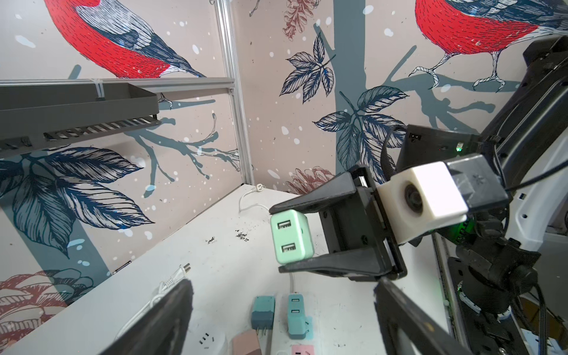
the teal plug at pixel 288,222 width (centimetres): 3.3
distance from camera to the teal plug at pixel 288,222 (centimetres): 16.9
